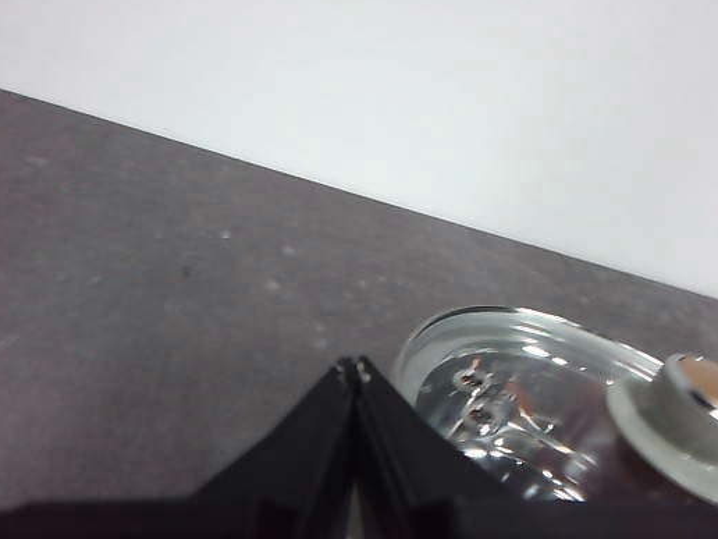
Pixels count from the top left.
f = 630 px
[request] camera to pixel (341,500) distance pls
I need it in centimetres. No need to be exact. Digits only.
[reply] 11
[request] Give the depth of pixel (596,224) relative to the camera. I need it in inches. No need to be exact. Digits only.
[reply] 36
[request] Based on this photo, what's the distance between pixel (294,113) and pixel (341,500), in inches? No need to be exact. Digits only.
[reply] 27
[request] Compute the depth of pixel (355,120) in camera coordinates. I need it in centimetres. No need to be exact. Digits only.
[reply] 77
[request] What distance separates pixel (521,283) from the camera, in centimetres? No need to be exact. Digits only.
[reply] 78
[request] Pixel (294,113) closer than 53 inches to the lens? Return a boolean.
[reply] True
